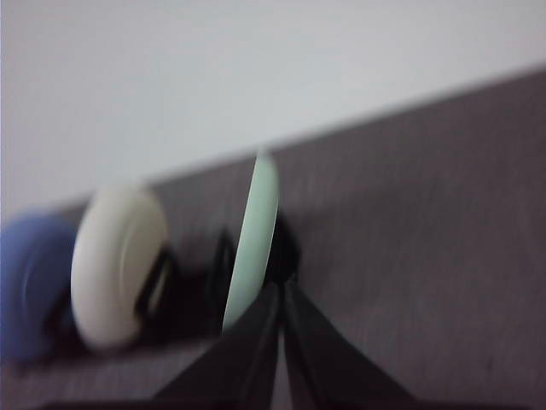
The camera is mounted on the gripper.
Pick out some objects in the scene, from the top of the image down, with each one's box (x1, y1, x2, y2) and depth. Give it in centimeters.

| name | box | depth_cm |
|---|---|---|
| white plate | [223, 155, 279, 331] | 33.1 |
| white plate | [71, 186, 168, 350] | 40.9 |
| blue plate | [0, 214, 76, 361] | 45.2 |

